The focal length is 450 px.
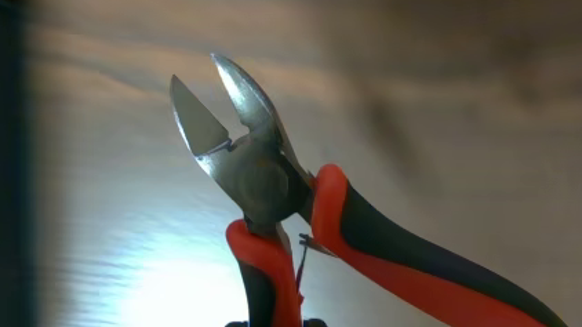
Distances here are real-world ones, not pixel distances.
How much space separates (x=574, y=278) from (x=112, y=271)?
22.4cm

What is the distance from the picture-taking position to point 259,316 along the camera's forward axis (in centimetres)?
8.3

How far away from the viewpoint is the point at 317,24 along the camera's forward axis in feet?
0.67

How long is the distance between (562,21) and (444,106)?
60mm

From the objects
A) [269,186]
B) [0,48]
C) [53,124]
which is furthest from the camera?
[53,124]

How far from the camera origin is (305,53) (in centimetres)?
20.5

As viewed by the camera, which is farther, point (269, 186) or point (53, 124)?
point (53, 124)

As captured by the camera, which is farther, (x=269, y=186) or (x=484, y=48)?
(x=484, y=48)

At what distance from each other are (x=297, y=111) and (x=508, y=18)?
0.10 meters

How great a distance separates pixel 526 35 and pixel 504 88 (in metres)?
0.02

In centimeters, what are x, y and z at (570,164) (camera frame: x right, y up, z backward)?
(12.6, -0.1, -20.7)

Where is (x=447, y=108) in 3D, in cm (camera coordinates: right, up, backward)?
(7.0, 2.4, -20.6)

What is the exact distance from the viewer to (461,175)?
209 mm

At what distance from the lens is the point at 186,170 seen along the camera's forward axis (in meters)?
0.21

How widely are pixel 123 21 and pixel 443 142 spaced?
0.513ft

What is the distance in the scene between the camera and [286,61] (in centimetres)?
20.6

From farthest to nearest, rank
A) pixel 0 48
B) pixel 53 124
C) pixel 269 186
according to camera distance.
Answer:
pixel 53 124 > pixel 0 48 > pixel 269 186

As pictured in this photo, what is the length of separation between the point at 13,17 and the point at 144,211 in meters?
0.10

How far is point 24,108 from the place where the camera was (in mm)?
210

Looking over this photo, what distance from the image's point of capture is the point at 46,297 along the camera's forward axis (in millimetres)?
222

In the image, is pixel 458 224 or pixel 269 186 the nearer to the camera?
pixel 269 186

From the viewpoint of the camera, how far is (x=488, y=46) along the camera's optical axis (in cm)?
20.2

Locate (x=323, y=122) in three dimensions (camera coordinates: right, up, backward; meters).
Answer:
(0.015, 0.019, -0.208)
